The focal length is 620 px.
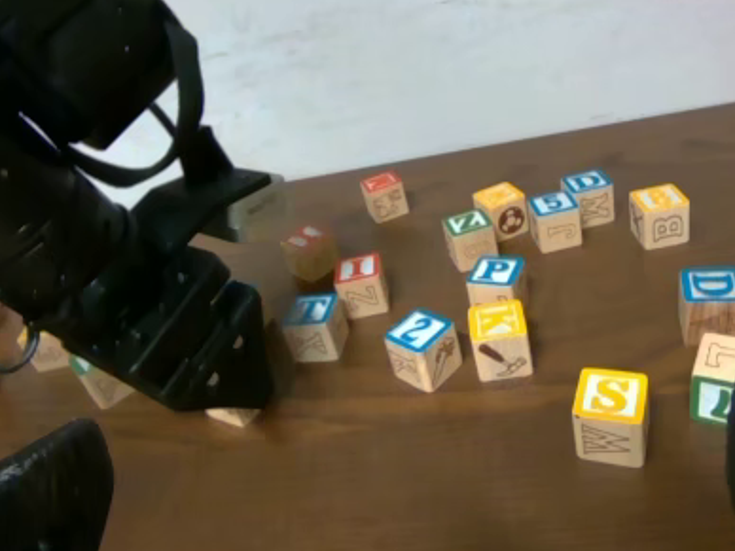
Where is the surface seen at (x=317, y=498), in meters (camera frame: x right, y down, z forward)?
(-0.024, 0.108, 0.305)

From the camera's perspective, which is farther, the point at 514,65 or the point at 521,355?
the point at 514,65

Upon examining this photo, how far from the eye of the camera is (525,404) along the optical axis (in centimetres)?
31.7

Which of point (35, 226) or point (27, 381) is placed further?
point (27, 381)

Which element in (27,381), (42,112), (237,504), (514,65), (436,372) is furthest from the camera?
(514,65)

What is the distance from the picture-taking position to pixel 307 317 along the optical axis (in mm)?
379

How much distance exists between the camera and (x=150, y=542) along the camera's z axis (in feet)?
1.019

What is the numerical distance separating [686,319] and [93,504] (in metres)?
0.302

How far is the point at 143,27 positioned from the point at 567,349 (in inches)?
10.44

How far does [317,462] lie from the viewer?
32.3 cm

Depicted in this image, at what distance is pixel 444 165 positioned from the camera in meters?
0.587

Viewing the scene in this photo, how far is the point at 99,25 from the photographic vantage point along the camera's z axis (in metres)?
0.246

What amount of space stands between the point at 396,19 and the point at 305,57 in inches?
3.67

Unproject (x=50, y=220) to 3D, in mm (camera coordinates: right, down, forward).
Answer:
(-130, -23, 262)

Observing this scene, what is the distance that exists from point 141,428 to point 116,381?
0.132ft

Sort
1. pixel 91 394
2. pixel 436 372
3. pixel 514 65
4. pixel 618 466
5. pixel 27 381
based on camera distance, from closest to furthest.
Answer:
pixel 618 466 → pixel 436 372 → pixel 91 394 → pixel 27 381 → pixel 514 65

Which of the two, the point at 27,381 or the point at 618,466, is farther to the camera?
the point at 27,381

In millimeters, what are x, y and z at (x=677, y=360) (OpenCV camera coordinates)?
(163, 45, 313)

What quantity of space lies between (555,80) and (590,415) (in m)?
0.391

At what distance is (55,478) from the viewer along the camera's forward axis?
8.4 centimetres

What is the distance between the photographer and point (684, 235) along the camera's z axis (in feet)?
1.277

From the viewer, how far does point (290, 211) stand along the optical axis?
1.924ft

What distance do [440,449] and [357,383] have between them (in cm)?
7.4
